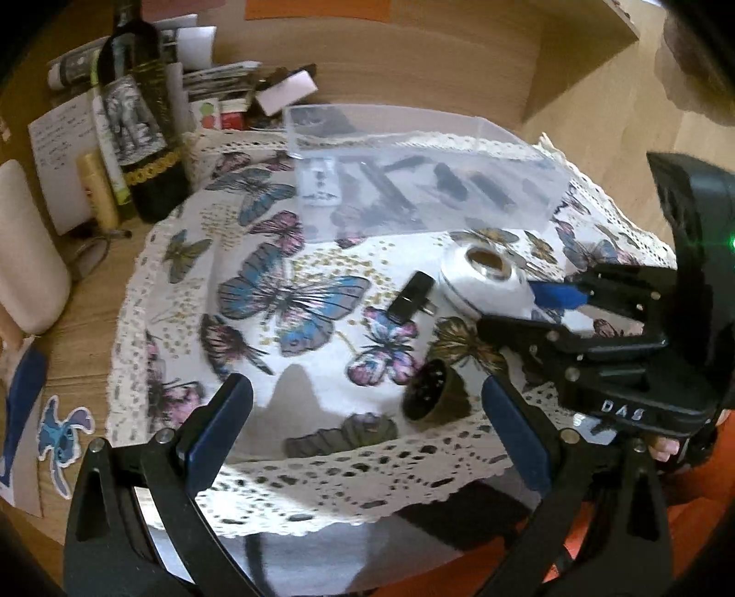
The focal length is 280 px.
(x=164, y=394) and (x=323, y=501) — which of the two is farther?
(x=164, y=394)

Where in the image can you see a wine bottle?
[137,110]

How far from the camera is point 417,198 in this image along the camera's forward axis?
19.8 centimetres

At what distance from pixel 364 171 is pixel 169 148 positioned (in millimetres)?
198

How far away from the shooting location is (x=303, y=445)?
0.373 ft

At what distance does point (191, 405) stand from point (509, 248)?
266mm

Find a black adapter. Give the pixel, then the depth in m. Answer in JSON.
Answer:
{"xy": [409, 299], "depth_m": 0.178}

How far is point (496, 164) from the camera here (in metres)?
0.19

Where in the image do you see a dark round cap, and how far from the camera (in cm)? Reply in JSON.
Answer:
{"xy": [432, 391], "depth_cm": 12.7}

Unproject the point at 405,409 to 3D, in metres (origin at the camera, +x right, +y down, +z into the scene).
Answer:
(0.019, 0.056, 0.131)

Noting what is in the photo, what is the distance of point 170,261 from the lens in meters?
0.18

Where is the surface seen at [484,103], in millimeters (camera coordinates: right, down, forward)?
(221, -367, 408)

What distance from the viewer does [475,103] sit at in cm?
40.6

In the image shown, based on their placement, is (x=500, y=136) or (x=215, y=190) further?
(x=500, y=136)

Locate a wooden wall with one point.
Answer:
[460,55]

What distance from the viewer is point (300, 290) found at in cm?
17.6

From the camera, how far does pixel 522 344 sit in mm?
129

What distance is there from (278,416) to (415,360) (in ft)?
0.26

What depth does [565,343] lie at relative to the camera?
0.350 feet

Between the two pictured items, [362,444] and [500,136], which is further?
[500,136]

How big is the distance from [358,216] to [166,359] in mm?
159
